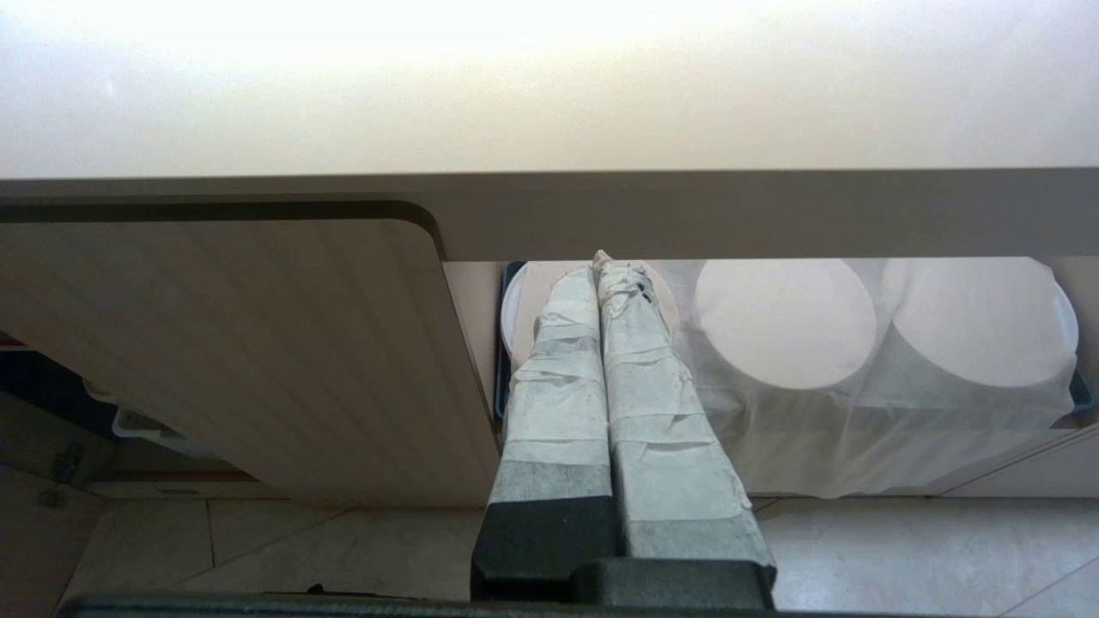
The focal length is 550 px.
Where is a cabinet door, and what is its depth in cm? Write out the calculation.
Position in the image: (239, 344)
Edge pixels: (39, 351), (471, 364)
Span in pixels = √((471 - 39)² + (364 - 351)²) = 432 px
True span ≈ 39.5 cm
Distance = focal length · true span / span in pixels = 550 · 39.5 / 432 = 50.3 cm
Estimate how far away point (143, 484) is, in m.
1.022
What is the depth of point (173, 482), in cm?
102.1
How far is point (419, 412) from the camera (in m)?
0.638
